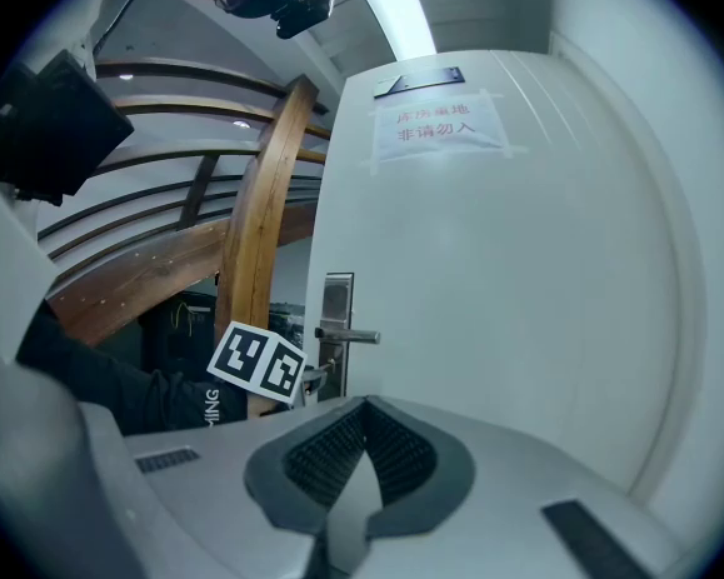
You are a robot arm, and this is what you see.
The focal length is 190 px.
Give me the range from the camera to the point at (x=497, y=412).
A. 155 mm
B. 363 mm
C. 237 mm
C.
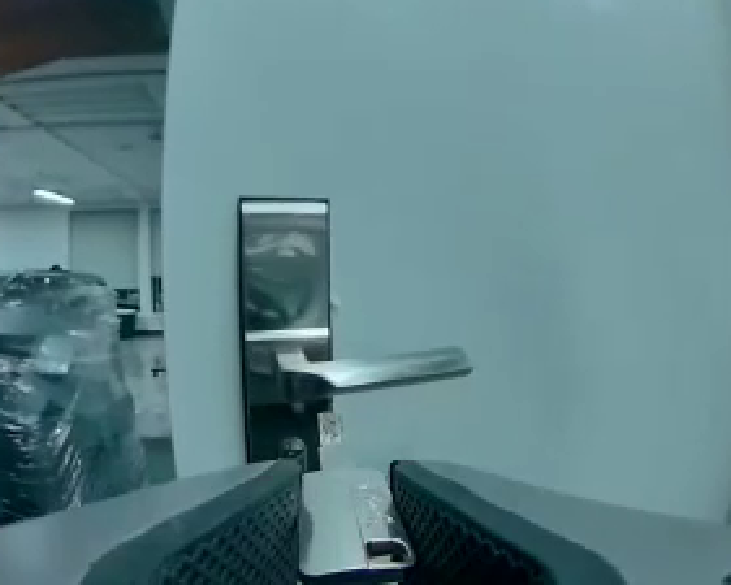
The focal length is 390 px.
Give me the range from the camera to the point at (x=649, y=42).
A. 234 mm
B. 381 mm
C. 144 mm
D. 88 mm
B.
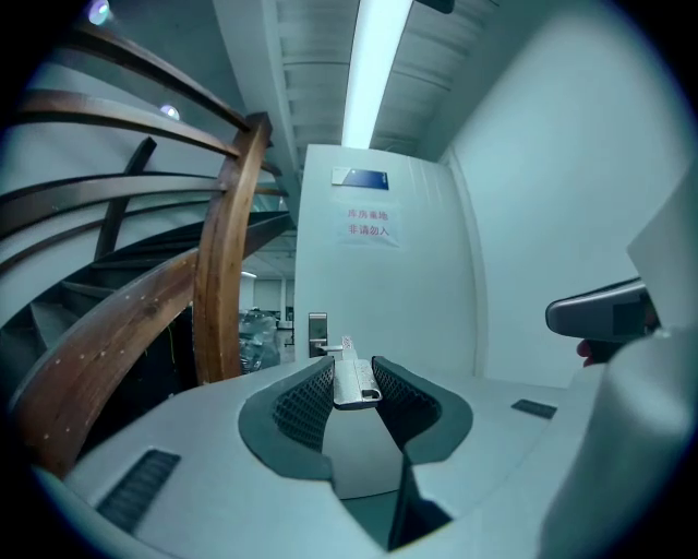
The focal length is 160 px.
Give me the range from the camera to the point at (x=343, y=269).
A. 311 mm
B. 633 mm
B.
